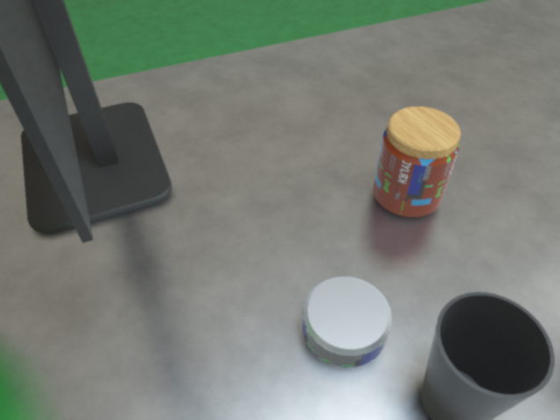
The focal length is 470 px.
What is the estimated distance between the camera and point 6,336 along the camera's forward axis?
18.62 inches

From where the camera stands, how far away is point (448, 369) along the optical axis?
1.081ft

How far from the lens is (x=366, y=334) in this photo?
1.405 ft

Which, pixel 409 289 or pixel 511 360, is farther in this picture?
pixel 409 289

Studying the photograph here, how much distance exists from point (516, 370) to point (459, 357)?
5.8cm

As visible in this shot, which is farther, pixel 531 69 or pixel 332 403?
pixel 531 69

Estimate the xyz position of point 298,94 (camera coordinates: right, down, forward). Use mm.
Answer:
(31, -187, 753)

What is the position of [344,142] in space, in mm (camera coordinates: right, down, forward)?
(93, -98, 670)

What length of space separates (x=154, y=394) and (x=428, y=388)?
0.797ft

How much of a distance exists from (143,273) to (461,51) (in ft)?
2.243

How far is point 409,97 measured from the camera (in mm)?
745

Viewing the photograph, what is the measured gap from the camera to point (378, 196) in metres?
0.577

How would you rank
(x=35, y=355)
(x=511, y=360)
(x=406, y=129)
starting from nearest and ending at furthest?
(x=511, y=360) < (x=35, y=355) < (x=406, y=129)

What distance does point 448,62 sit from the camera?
81.8 cm

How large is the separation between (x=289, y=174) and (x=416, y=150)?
18.8 centimetres

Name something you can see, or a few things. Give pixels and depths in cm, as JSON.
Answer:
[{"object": "monitor", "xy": [40, 107], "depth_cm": 31.6}, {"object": "cup", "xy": [486, 358], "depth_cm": 40.5}, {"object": "jar", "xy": [416, 161], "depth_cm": 50.4}, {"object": "can", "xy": [346, 322], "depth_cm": 43.7}]

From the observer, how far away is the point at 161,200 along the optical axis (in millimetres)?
593

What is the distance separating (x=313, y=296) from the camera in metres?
0.457
